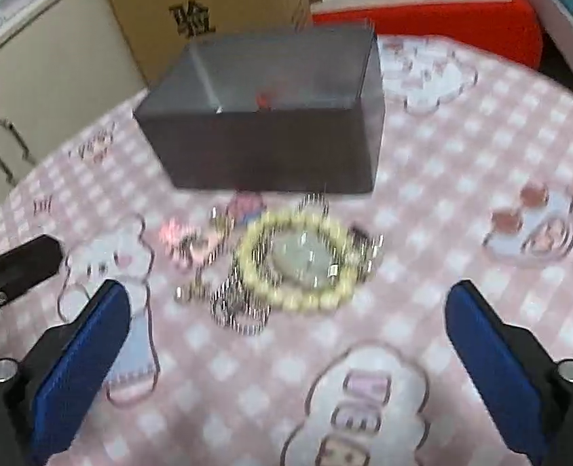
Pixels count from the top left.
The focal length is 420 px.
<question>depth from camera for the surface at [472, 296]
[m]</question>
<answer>0.101 meters.</answer>
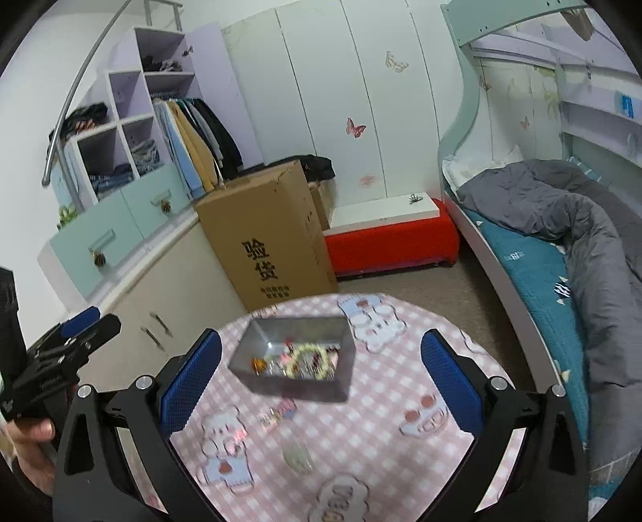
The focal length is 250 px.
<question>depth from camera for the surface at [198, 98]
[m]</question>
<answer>1.087 meters.</answer>
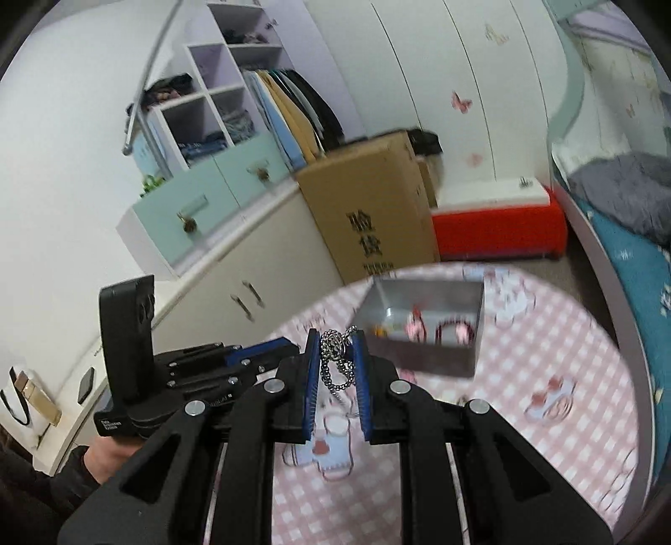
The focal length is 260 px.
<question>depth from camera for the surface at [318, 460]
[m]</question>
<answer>0.227 meters.</answer>
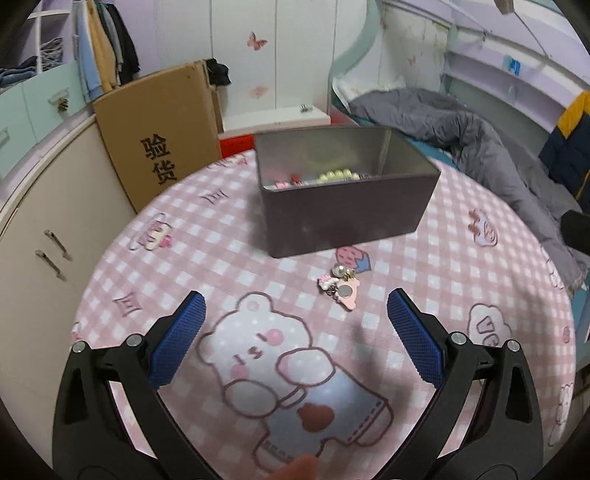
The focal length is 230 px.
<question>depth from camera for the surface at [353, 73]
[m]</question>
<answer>1.303 meters.</answer>
